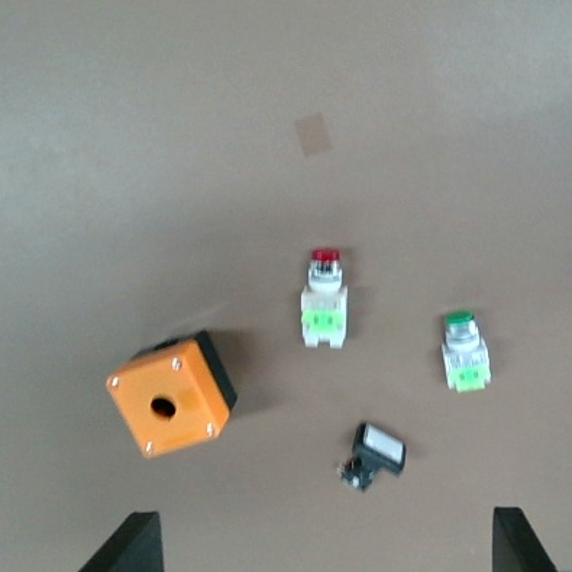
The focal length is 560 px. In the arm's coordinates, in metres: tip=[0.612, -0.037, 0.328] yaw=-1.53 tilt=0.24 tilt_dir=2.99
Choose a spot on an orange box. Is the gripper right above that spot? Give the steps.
Orange box: pixel (174, 394)
Going straight down, the gripper lands at: (372, 257)
Gap right in the image ≈ -0.160 m
Gap up in the image ≈ -0.099 m
Image right, in the arm's axes = (cos(yaw), sin(yaw)) = (cos(-1.53), sin(-1.53)) = (0.041, -0.999)
Image up, in the arm's axes = (-sin(yaw), cos(yaw)) = (0.999, 0.041)
Move = gap right × image right + gap up × image up = -0.160 × (0.041, -0.999) + (-0.099) × (0.999, 0.041) = (-0.105, 0.156) m
Goal = tip + move = (0.612, -0.037) + (-0.105, 0.156) = (0.507, 0.119) m
Length of the move = √((-0.105)² + 0.156²) = 0.188 m
Lined up (within 0.02 m)? 0.188 ≥ 0.02, so no
